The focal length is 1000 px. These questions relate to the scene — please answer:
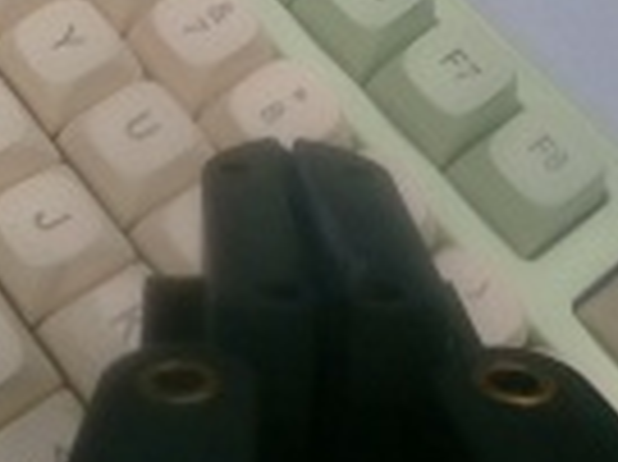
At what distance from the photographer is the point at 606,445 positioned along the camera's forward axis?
0.07m

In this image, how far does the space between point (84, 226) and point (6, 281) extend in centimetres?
1.3

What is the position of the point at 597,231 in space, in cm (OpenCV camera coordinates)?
(4.3, 0.0, 15.6)

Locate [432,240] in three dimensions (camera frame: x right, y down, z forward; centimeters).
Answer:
(1.7, 0.1, 14.3)

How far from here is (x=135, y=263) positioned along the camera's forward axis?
0.441 ft

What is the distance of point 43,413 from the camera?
121mm

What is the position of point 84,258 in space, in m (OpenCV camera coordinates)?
(-0.030, 0.004, 0.132)

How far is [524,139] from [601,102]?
0.07 m

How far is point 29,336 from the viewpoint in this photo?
0.13 m

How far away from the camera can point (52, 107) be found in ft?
0.47

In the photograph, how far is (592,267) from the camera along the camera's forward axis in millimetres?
153

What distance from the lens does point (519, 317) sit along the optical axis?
13.5 cm

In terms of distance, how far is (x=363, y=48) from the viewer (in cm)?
15.7

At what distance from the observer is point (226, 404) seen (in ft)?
0.23

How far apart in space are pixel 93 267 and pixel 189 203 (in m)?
0.02
